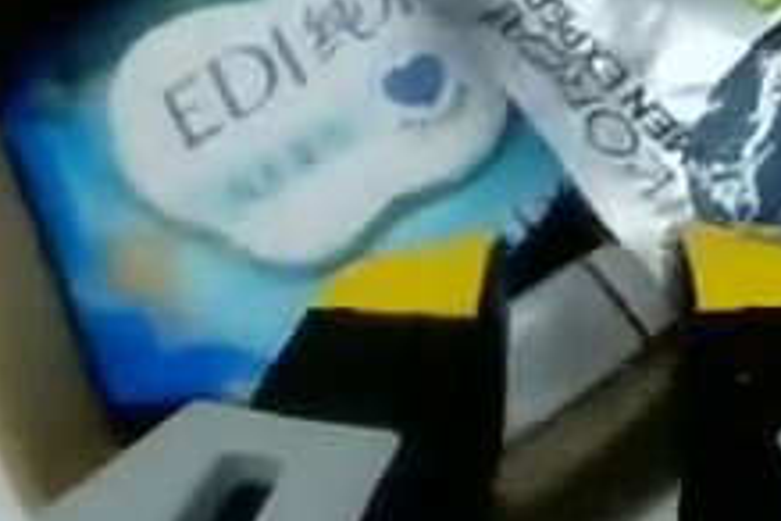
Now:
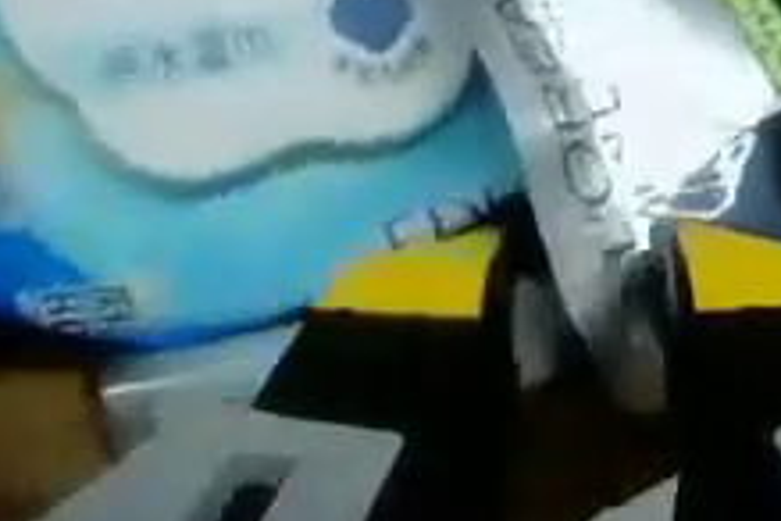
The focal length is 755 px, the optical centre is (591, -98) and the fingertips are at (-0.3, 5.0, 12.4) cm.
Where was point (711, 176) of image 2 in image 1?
[724, 100]
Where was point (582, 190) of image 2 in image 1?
[611, 147]
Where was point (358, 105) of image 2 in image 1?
[430, 152]
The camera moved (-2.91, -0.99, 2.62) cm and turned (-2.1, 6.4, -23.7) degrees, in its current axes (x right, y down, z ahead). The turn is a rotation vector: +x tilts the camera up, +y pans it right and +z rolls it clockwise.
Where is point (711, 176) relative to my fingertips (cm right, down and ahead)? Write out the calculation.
Same point in image 1: (724, 100)
Lens distortion: noticeable, but triangulation still works here
Corrected for the turn = (724, 100) rotated by (2.1, -6.4, 23.7) degrees = (557, 89)
Parallax in x = 557 − 711 = -154 px
Pixels from centre = 557 − 591 = -34 px
Depth = (focal length × move right − pixels from centre × move ahead) ÷ parallax = (755 × (-2.91) − (-34) × 2.62) ÷ (-154) = (-2197.05 − (-89.08)) ÷ (-154) = -2107.97 ÷ (-154) = 13.7 cm
Right of the camera ≈ 2.3 cm
Down from the camera ≈ 5.3 cm
From the fingertips = (right, down, depth) − fingertips = (2.3, 5.3, 13.7) − (-0.3, 5.0, 12.4) = (2.6, 0.3, 1.3) cm
Would closing now pinch that exact spot? maybe
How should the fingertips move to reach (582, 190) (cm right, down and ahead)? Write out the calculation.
Same point in image 1: (611, 147)
Lens distortion: small
Corrected for the turn = (611, 147) rotated by (2.1, -6.4, 23.7) degrees = (434, 90)
Parallax in x = 434 − 582 = -148 px
Pixels from centre = 434 − 591 = -157 px
Depth = (focal length × move right − pixels from centre × move ahead) ÷ parallax = (755 × (-2.91) − (-157) × 2.62) ÷ (-148) = (-2197.05 − (-411.34)) ÷ (-148) = -1785.71 ÷ (-148) = 12.1 cm
Right of the camera ≈ -0.2 cm
Down from the camera ≈ 4.9 cm
From the fingertips = (right, down, depth) − fingertips = (-0.2, 4.9, 12.1) − (-0.3, 5.0, 12.4) = (0.1, -0.1, -0.3) cm
Would closing now pinch that exact spot? yes
